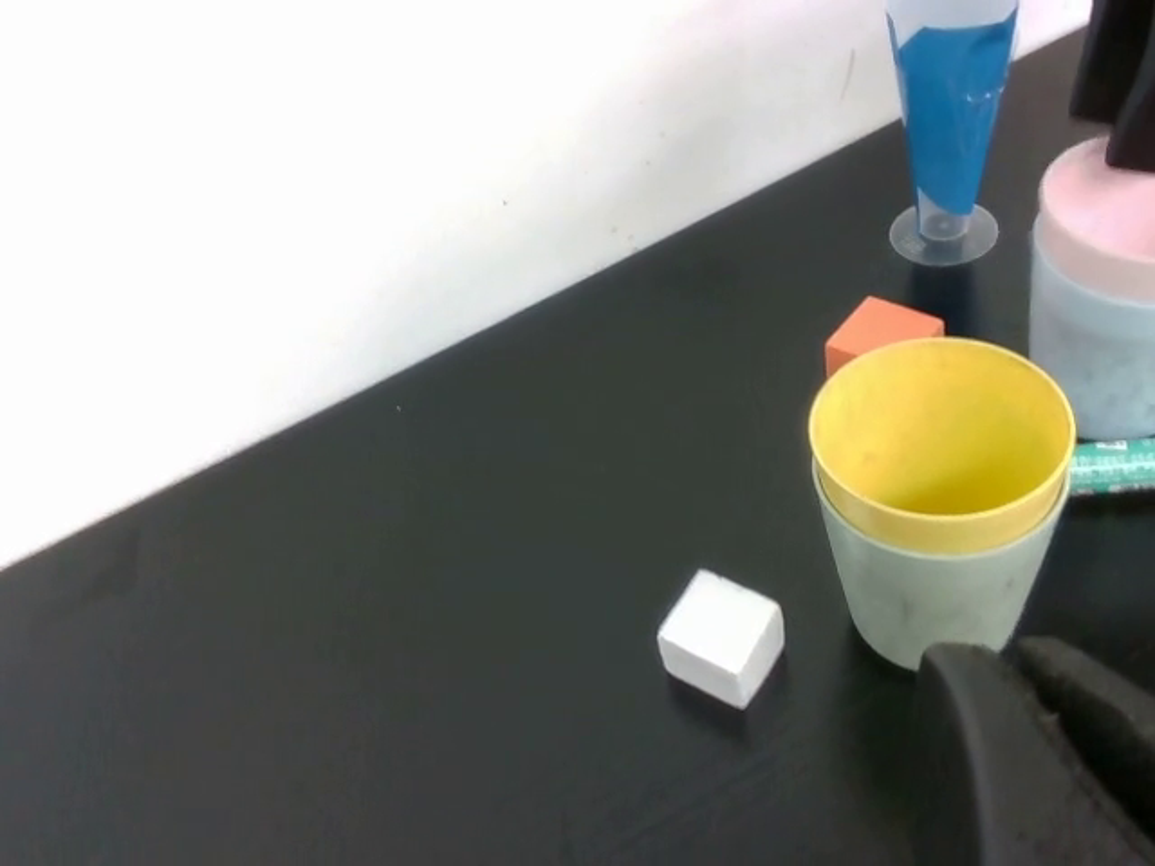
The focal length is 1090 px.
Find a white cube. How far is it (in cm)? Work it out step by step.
Location: (724, 635)
Edge pixels: (672, 612), (773, 664)
Span in the image = sqrt((773 - 672)^2 + (664 - 612)^2) = 114 px
Physical span: about 4.3 cm
Distance from the camera = focal length * physical span / span in the image = 1090 * 4.3 / 114 = 41.1 cm
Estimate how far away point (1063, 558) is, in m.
0.44
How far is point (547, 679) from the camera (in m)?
0.45
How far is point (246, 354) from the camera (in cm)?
55.9
